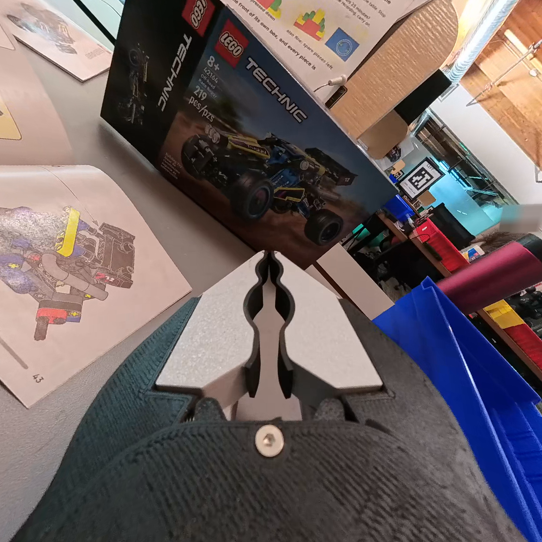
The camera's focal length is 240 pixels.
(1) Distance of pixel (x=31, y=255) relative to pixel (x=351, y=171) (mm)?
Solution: approx. 223 mm
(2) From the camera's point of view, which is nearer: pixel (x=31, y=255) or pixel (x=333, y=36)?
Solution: pixel (x=31, y=255)
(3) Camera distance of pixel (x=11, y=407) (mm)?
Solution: approx. 92 mm
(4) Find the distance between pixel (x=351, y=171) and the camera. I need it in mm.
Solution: approx. 208 mm
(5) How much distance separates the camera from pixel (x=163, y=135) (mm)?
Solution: approx. 224 mm
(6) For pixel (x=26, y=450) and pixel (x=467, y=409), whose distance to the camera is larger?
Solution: pixel (x=467, y=409)
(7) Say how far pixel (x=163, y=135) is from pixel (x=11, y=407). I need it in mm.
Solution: approx. 223 mm
